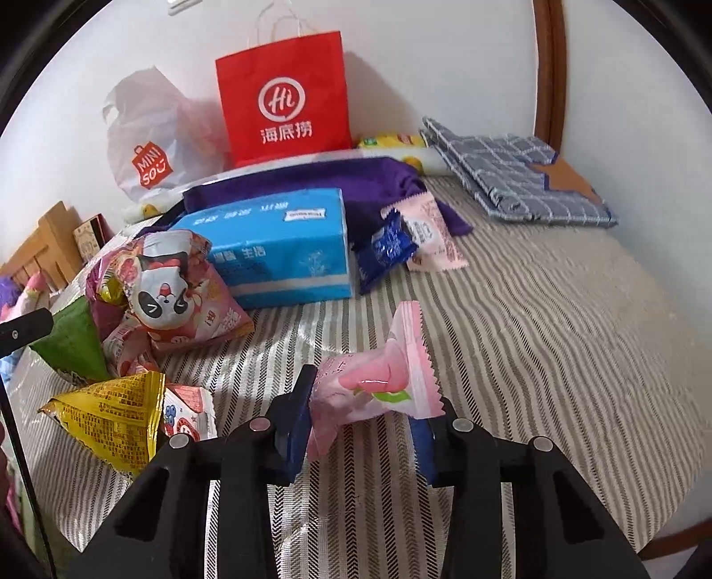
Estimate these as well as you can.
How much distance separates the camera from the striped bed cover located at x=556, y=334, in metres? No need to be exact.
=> Approximately 0.15 metres.
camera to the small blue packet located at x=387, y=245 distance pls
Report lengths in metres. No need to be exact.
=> Approximately 0.19 metres.
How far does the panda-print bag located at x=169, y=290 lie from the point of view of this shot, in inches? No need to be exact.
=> Approximately 4 inches.
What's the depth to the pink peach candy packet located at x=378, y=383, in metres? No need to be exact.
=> Approximately 0.09 metres.
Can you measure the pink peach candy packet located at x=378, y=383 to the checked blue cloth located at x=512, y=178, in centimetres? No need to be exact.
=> Approximately 37 centimetres.
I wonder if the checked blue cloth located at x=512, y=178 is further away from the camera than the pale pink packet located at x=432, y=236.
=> Yes.
